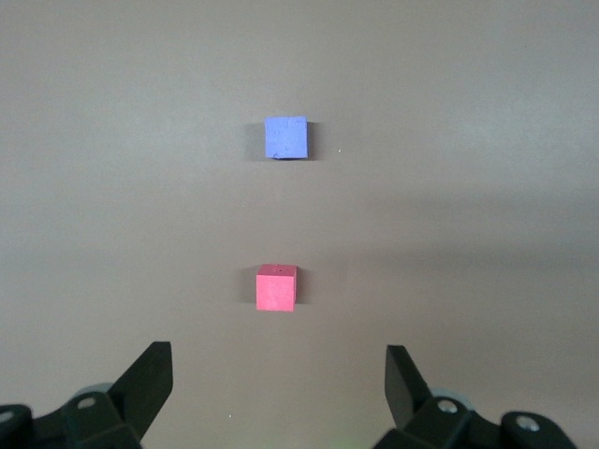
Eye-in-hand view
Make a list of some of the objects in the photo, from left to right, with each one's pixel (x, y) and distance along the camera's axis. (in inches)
pink cube: [275, 283]; 22.8 in
blue cube: [285, 137]; 21.1 in

